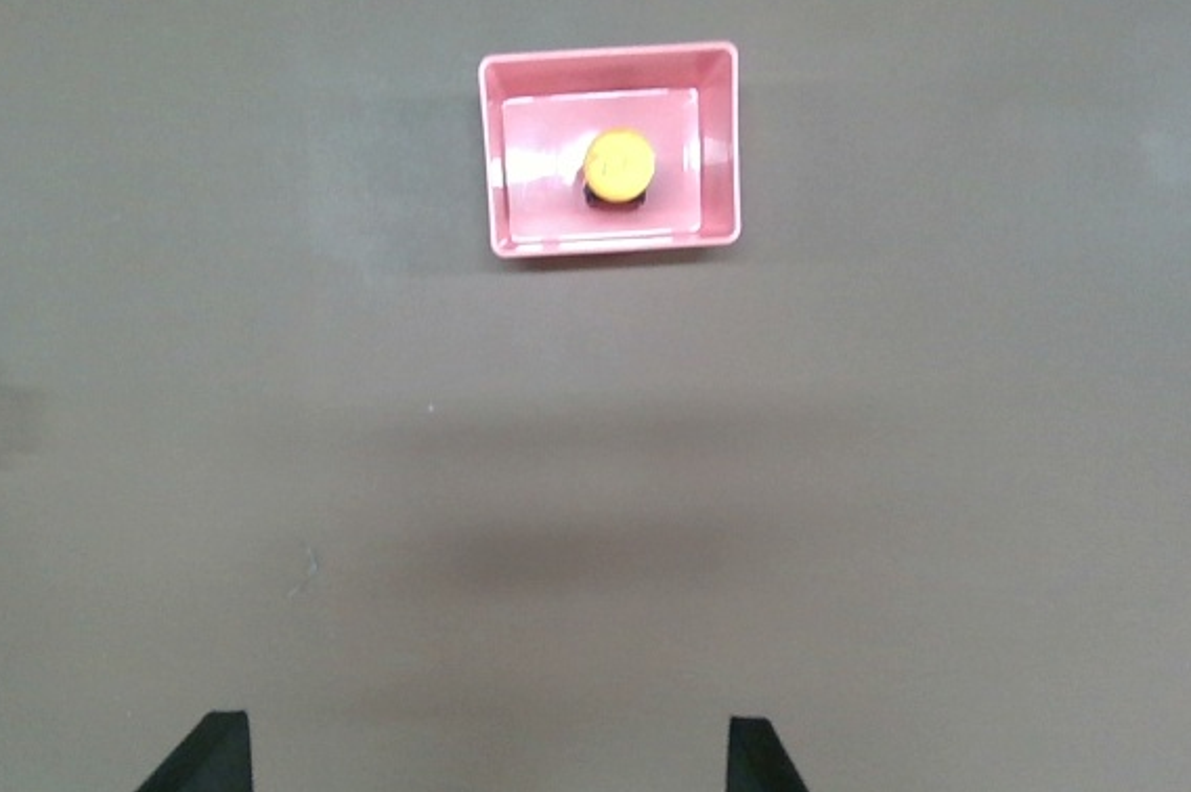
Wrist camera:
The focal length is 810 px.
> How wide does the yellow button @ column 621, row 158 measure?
About 39 millimeters
